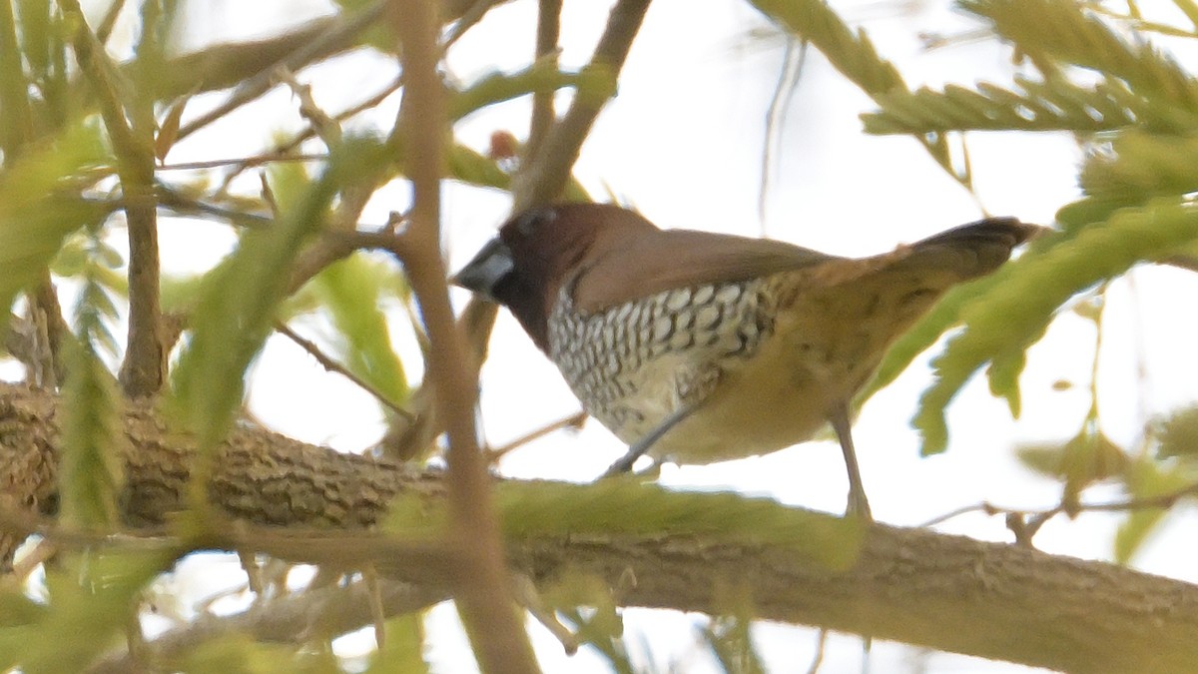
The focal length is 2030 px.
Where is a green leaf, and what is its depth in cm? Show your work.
Pixel: (672, 516)
Edges: (496, 501), (863, 534)
Size in pixels = sqrt((863 - 496)^2 + (534 - 501)^2) = 368 px
True size: about 6.2 cm
Depth = focal length * true size / size in pixels = 2030 * 6.2 / 368 = 34.2 cm
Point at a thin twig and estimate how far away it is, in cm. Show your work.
Pixel: (246, 161)
Edges: (158, 167), (327, 155)
Size in pixels = sqrt((327 - 158)^2 + (167 - 155)^2) = 169 px
True size: about 3.3 cm
Depth = focal length * true size / size in pixels = 2030 * 3.3 / 169 = 39.6 cm
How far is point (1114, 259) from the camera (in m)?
0.369
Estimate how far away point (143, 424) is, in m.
0.491
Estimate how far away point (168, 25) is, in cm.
33.2
